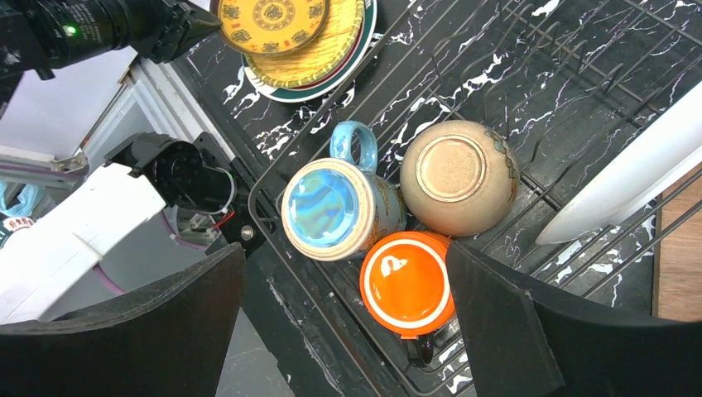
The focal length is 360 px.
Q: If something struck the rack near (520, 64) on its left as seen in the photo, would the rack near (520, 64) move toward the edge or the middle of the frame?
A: the edge
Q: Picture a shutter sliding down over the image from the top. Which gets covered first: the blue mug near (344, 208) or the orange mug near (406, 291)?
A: the blue mug
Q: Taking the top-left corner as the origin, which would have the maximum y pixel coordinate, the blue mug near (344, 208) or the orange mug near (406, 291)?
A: the orange mug
